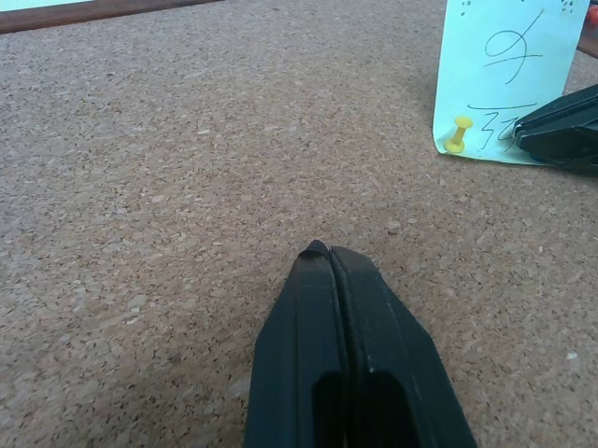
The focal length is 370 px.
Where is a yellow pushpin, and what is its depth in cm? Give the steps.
Pixel: (455, 145)
Edges: (451, 152), (467, 117)
Span in pixels = √((467 − 451)² + (152 − 117)²) = 38 px
True span ≈ 1.4 cm
Depth = focal length × true span / span in pixels = 370 × 1.4 / 38 = 13.6 cm
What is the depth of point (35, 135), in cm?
12.8
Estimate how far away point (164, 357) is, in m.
0.086
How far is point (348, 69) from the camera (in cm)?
17.6
